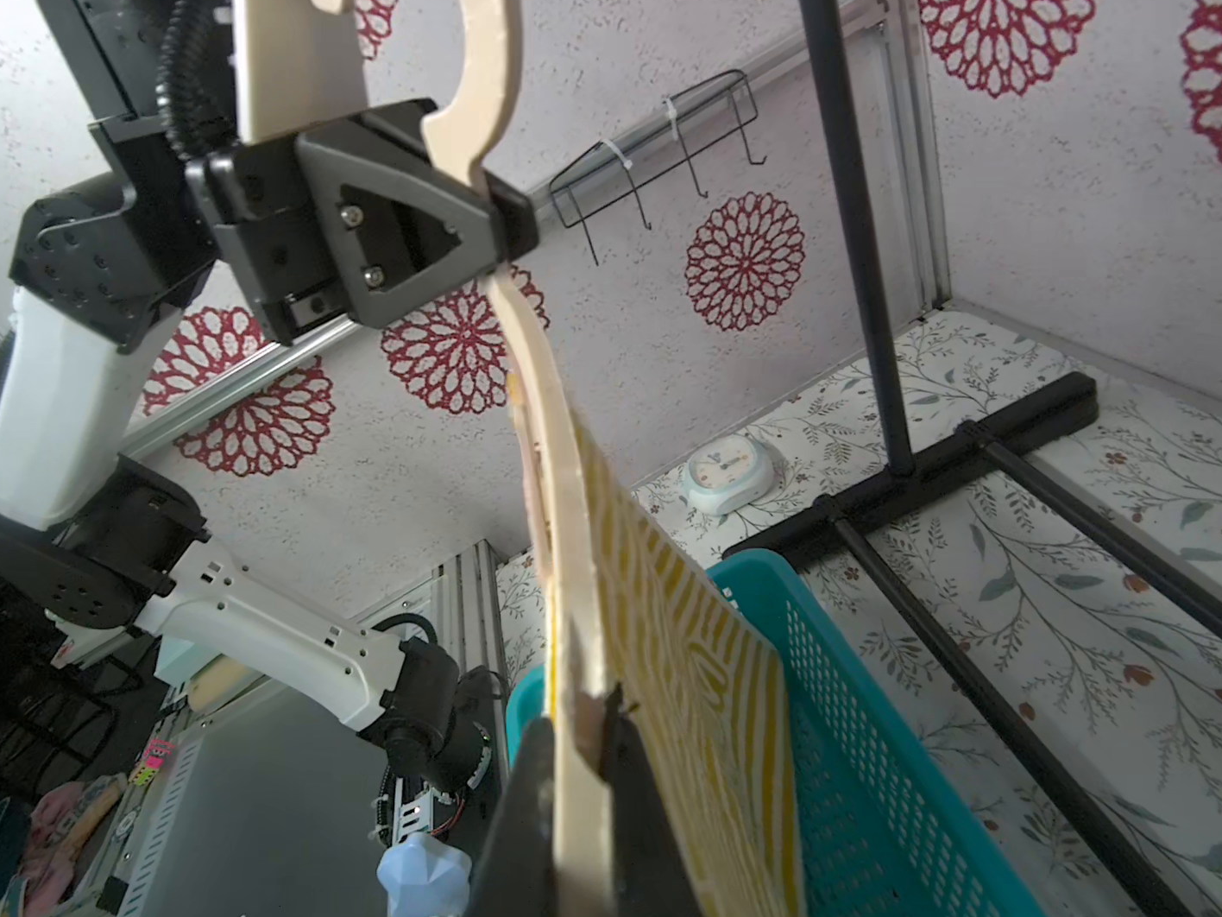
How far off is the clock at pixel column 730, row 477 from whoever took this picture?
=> 69.5 centimetres
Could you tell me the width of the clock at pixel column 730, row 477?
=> 11.1 centimetres
